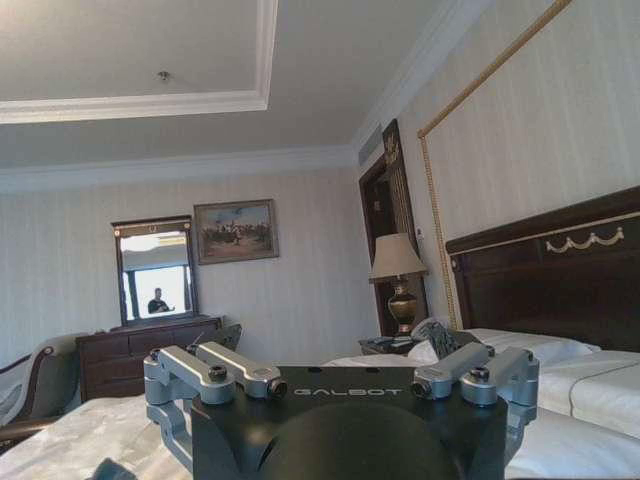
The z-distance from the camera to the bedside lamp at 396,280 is 2.8 m.
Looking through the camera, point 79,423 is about 1.5 m away.
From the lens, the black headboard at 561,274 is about 1.6 m away.
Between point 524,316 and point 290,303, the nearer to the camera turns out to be point 524,316.
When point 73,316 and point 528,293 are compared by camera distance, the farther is point 73,316.
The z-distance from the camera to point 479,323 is 2.2 m.
